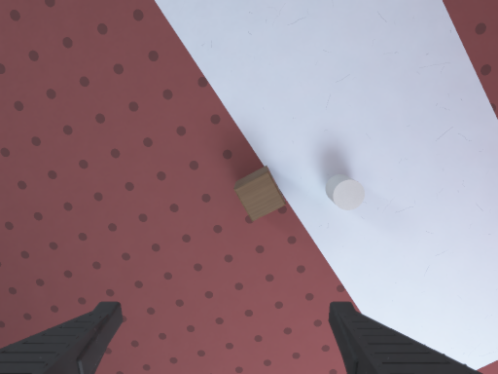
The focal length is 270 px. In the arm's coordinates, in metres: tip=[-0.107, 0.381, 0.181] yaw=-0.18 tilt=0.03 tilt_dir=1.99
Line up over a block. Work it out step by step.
Block: at (259, 193)
Spot straight below the gripper: (243, 201)
Gap right in the image ≈ 0.015 m
Gap up in the image ≈ 0.009 m
Image right, in the arm's axes = (cos(yaw), sin(yaw)) = (cos(-0.18), sin(-0.18)) = (0.984, -0.179)
Image up, in the arm's axes = (-sin(yaw), cos(yaw)) = (0.179, 0.984)
Move = gap right × image right + gap up × image up = 0.015 × (0.984, -0.179) + 0.009 × (0.179, 0.984) = (0.016, 0.006) m
Goal = tip + move = (-0.107, 0.381) + (0.016, 0.006) = (-0.091, 0.387) m
Length of the move = √(0.016² + 0.006²) = 0.017 m
Lined up to begin with (within 0.02 m)? 0.017 < 0.02, so yes
